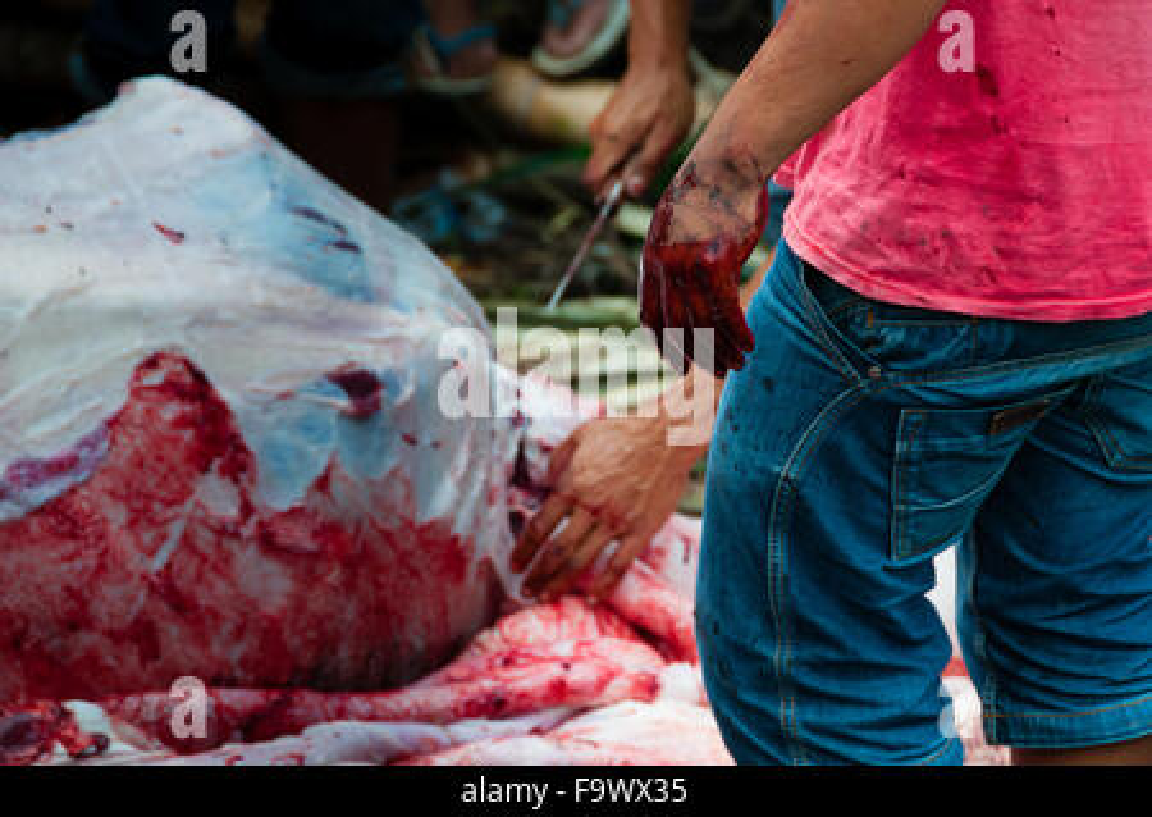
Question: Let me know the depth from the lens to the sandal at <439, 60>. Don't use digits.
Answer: two thousand two hundred sixty-six millimetres

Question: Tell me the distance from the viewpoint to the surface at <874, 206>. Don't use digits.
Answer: nine hundred nine millimetres

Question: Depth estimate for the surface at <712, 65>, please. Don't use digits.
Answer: two thousand two hundred seventy-eight millimetres

